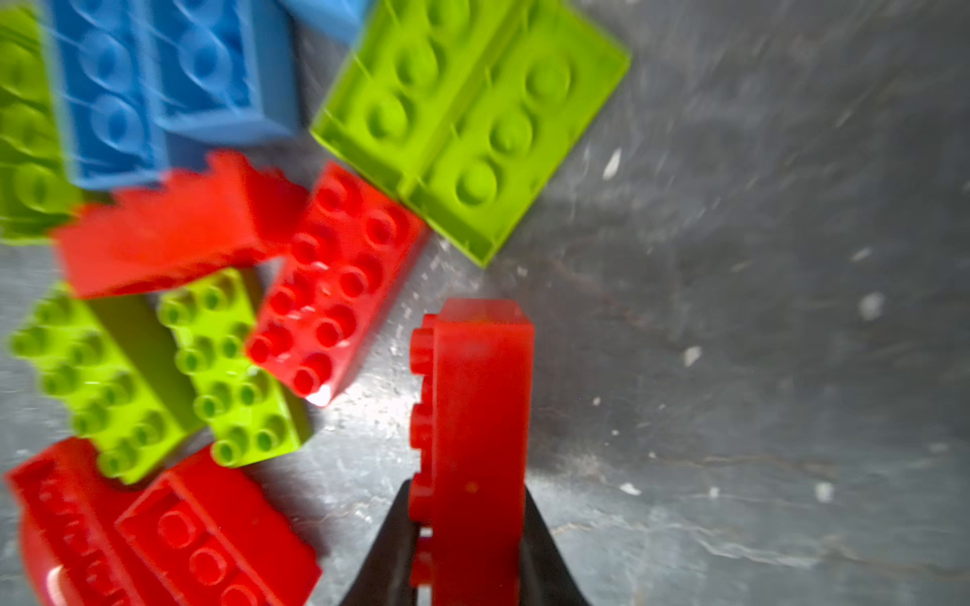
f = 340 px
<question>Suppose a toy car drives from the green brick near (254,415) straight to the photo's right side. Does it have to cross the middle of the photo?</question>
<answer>yes</answer>
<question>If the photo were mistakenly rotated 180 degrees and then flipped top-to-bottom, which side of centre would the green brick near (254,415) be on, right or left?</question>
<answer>right</answer>
